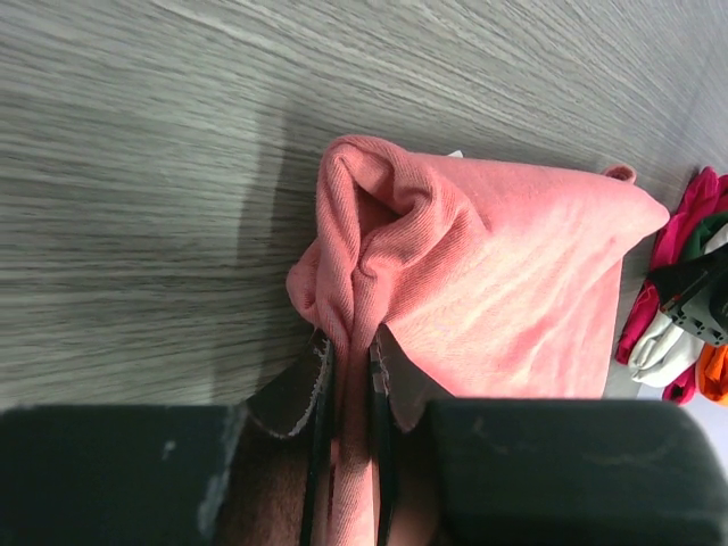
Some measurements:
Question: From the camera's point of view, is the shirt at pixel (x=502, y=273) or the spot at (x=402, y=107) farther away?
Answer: The shirt at pixel (x=502, y=273).

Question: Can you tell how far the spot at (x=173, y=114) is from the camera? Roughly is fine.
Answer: 10 centimeters.

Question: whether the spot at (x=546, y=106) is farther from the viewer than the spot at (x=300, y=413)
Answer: Yes.

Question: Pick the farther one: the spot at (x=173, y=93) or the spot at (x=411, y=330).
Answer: The spot at (x=411, y=330).

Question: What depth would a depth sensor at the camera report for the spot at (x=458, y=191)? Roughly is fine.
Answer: 14 centimeters.

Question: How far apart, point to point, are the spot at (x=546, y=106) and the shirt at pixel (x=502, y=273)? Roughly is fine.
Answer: 9 centimeters.

